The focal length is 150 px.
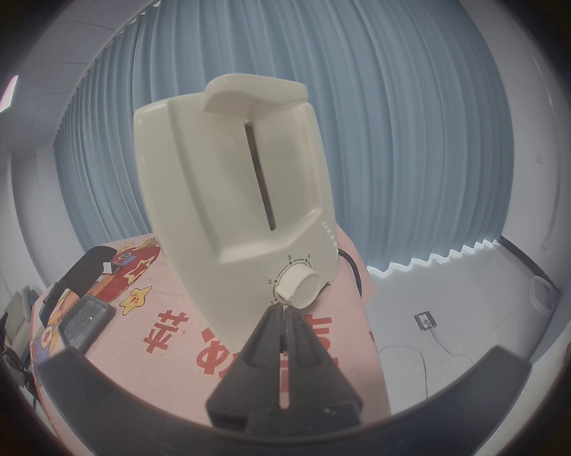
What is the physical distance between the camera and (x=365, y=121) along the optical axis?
25.29 inches

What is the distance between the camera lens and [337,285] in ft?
0.467

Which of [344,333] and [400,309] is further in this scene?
[400,309]

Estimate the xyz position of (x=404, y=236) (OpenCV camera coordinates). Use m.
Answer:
(0.840, 0.060, 0.929)

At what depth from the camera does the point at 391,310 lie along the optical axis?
77.3 cm

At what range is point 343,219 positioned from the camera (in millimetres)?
927

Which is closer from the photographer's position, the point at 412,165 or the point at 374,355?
the point at 374,355

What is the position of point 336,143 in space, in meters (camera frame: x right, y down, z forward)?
(0.267, -0.443, 0.722)

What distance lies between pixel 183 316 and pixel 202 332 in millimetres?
36

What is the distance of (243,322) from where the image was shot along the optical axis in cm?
8.4

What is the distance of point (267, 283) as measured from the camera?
8.8cm

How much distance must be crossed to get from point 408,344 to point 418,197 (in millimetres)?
866

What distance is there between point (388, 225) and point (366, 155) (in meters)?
0.480

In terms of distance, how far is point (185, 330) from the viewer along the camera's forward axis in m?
0.116

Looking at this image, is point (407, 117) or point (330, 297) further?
point (407, 117)

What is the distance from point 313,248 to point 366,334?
3.07 inches

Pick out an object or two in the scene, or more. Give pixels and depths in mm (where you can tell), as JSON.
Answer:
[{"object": "dial", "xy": [295, 282], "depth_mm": 89}, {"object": "lever", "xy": [256, 95]}]

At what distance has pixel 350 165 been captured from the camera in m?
0.768
